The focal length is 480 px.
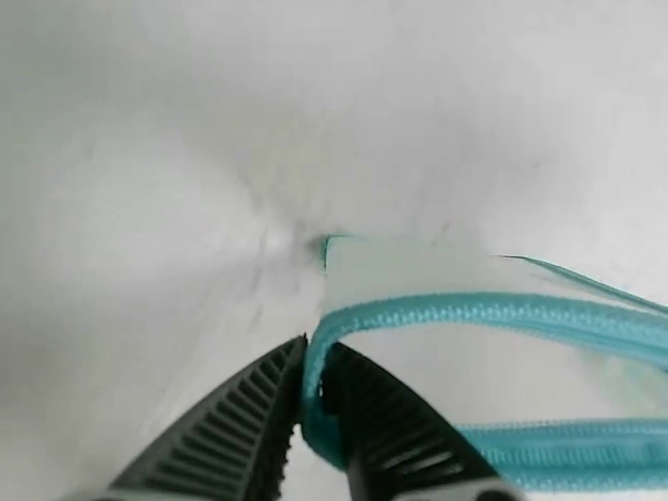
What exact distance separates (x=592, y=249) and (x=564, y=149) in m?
0.067

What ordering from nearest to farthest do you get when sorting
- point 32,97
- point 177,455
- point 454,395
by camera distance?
point 177,455 < point 32,97 < point 454,395

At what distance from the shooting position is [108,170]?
0.271 metres

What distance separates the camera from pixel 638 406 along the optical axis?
11.96 inches

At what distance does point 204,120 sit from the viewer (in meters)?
0.279

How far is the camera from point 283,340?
0.287 m

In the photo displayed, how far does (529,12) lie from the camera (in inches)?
12.03

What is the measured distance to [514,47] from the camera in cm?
30.4

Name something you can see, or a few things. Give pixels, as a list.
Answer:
- teal zip tape [476, 311]

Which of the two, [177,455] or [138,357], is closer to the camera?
[177,455]

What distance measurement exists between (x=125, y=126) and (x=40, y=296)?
10.5 centimetres

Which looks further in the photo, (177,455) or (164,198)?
(164,198)

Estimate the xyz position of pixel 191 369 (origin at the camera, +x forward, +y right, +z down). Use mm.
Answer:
(279, -82, 68)

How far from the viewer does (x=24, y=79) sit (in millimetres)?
265

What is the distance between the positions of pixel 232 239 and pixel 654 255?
27.4 centimetres

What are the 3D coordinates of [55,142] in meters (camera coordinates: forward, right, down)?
(0.267, -0.153, -0.059)

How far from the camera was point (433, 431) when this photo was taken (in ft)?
0.312

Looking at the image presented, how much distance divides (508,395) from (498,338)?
3.7cm
